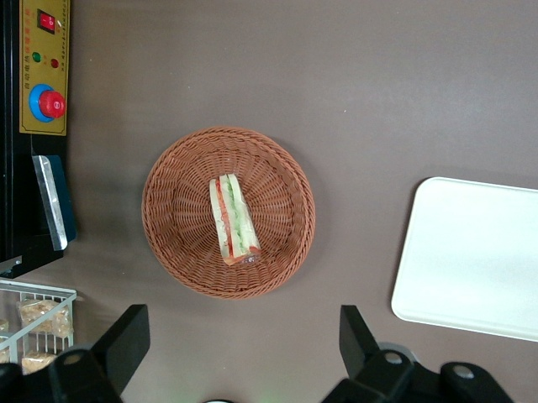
Would it be a mistake to say the basket at 177,243 is bigger than the sandwich?
Answer:
no
The basket at 177,243 would fall on which page of a book spread, right or left, if the image is printed mirrored?
Answer:
right
